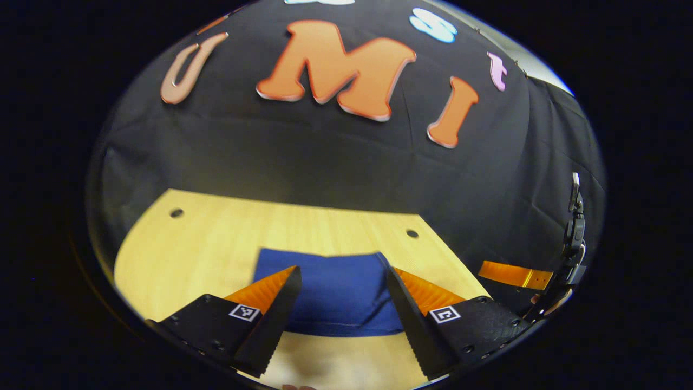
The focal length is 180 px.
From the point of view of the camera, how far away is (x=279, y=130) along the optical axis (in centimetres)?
38.0

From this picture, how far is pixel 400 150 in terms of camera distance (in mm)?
462

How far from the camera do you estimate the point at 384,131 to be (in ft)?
1.36

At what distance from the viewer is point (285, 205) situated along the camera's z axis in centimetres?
54.8

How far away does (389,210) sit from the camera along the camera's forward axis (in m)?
0.63

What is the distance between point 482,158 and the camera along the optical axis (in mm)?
508

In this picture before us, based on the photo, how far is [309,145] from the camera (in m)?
0.42

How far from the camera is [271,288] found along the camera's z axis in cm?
9.6

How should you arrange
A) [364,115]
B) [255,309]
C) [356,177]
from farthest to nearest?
[356,177] > [364,115] > [255,309]

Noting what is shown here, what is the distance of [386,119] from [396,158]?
136 mm

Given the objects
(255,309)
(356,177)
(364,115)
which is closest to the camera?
(255,309)

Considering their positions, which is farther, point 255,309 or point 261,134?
point 261,134

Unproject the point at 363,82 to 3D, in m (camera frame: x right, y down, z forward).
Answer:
(0.039, -0.297, 0.309)

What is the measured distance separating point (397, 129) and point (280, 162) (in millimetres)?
334

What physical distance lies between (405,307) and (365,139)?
0.43 metres

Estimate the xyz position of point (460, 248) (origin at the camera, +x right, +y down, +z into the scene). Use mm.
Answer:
(653, 326, 791)

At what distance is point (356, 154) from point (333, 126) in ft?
0.35

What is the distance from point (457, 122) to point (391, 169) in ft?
0.91

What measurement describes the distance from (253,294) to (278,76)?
0.44 meters

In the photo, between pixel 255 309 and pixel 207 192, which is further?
pixel 207 192

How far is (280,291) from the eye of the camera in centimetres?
9.4

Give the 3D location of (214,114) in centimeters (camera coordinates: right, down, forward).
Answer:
(-34.5, -25.2, 30.5)

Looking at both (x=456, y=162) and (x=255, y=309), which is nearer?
(x=255, y=309)
